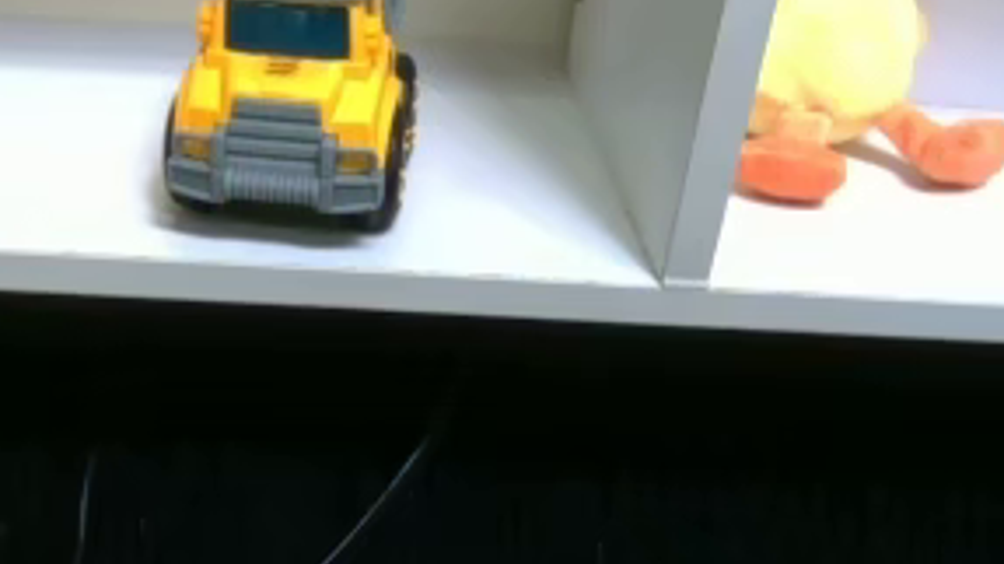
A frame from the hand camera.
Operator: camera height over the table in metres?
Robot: 0.230m.
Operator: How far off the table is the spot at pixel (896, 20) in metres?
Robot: 0.137m.
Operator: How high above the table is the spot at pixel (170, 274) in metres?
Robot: 0.083m.
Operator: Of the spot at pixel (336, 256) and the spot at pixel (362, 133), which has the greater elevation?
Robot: The spot at pixel (362, 133).
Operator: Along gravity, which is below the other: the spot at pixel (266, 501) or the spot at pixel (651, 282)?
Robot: The spot at pixel (266, 501).
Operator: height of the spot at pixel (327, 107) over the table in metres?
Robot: 0.128m.
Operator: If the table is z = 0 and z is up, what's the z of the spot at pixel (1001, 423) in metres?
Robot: 0.000m.
